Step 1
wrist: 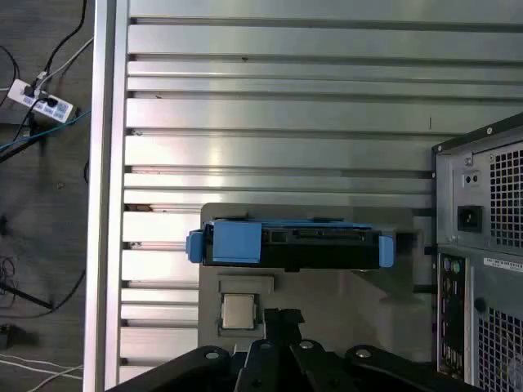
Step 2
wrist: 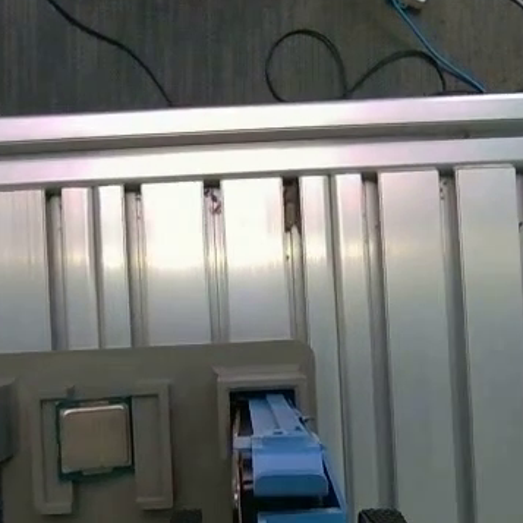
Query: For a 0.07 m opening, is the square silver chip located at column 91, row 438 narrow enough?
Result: Yes
